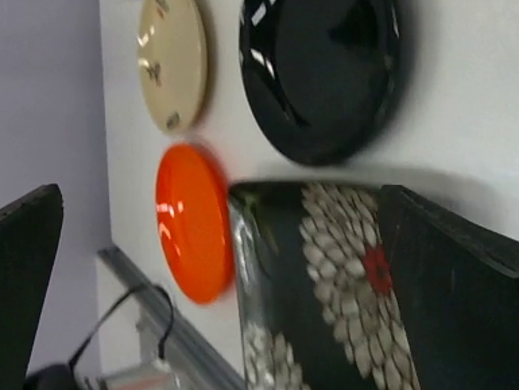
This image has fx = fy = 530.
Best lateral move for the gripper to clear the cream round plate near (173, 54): right.
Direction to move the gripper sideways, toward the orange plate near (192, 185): left.
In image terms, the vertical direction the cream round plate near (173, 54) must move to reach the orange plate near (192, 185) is down.
